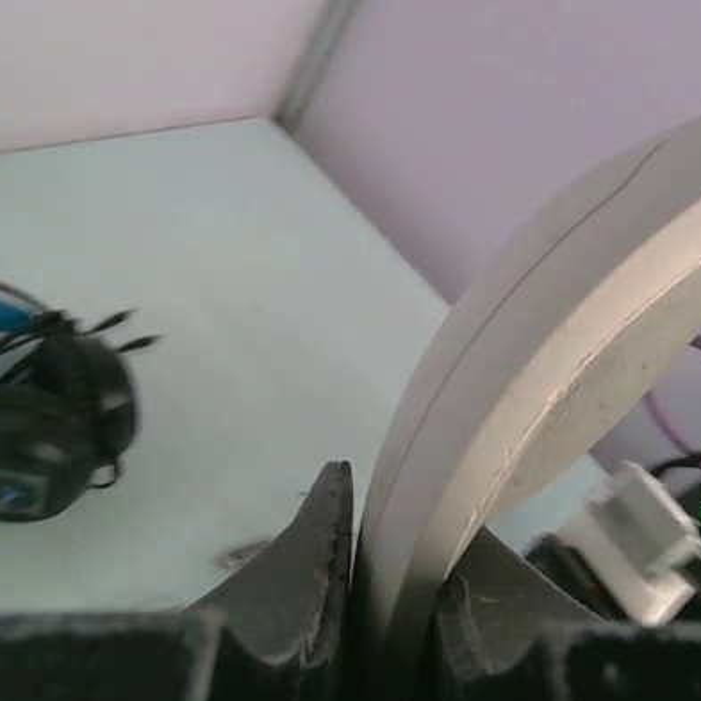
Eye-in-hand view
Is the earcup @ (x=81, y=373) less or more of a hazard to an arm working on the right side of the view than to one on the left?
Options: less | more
less
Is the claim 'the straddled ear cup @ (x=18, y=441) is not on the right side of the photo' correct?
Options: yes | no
yes
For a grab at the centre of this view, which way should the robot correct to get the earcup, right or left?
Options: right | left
left
